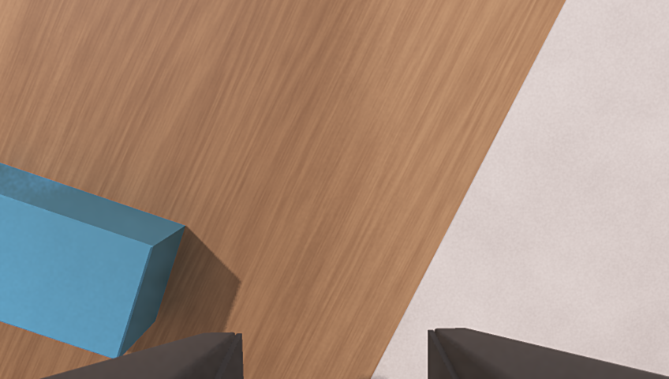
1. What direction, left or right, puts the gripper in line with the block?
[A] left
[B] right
A
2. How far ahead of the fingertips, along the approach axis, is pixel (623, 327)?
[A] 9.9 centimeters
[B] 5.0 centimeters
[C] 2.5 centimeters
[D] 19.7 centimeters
B
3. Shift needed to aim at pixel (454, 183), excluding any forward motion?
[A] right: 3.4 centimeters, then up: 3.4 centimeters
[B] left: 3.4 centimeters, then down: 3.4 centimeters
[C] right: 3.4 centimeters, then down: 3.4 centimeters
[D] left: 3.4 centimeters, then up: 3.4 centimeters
A
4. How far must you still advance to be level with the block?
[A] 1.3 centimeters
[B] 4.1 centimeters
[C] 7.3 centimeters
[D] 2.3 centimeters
D
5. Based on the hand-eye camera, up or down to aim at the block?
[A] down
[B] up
B
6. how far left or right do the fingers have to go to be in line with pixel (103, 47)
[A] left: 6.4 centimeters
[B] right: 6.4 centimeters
A
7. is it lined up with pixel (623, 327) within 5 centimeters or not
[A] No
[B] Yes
A
